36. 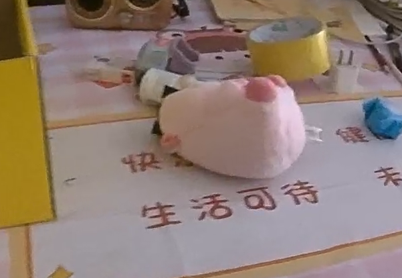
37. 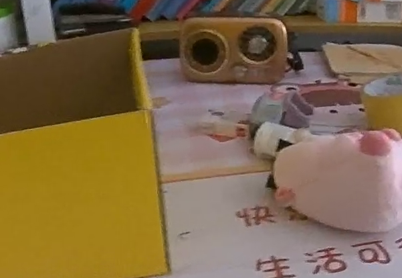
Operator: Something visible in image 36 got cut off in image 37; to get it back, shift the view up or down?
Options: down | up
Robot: down
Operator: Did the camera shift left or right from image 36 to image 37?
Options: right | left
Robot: left
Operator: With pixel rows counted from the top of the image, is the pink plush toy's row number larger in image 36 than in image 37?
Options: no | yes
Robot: no
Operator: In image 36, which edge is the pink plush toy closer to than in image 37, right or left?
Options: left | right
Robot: left
